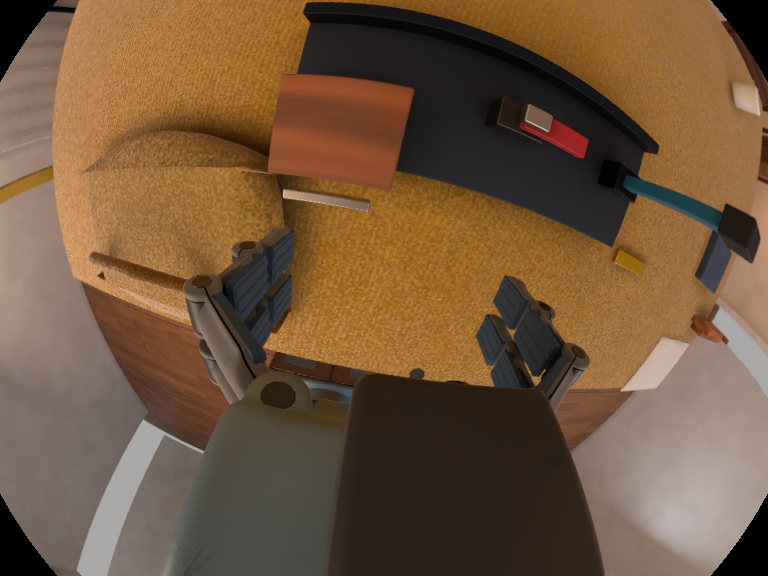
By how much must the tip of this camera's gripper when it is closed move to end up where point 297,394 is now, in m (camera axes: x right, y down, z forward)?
(-0.025, 0.023, -0.098)

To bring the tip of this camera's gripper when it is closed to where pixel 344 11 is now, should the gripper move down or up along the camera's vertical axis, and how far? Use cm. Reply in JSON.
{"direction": "up", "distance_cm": 24.0}

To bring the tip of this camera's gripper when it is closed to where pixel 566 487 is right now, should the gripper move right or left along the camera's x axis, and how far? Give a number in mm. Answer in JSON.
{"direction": "right", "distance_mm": 16}

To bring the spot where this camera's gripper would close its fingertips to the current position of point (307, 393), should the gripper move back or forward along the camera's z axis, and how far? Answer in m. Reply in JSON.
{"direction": "back", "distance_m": 0.097}

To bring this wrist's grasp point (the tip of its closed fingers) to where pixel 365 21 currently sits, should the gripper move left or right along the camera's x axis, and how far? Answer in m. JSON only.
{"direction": "left", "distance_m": 0.023}

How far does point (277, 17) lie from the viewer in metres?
0.17

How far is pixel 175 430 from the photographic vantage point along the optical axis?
2.58 m

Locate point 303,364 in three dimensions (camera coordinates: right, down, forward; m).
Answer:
(-0.248, 0.235, 0.759)

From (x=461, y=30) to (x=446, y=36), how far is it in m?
0.02

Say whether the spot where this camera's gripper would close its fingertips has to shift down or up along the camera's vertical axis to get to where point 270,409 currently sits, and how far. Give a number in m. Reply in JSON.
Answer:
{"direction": "down", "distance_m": 0.024}

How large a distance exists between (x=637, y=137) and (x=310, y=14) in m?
0.37

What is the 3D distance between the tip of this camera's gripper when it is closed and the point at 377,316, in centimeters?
22.6

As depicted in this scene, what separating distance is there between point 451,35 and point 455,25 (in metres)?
0.01

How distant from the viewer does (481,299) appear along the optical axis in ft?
1.15

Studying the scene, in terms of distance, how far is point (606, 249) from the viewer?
299 mm

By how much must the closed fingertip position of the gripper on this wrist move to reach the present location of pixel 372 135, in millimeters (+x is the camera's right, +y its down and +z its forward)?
(-15, -120, 33)

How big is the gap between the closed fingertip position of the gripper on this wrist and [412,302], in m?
0.21

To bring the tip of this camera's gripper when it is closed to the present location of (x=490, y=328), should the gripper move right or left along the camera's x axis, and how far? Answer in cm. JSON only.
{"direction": "right", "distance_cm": 5.7}

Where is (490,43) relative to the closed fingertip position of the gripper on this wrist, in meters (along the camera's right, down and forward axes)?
(0.087, -0.214, -0.005)

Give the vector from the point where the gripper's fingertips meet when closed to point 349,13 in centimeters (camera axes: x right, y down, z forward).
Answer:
(-3.6, -23.8, -1.4)
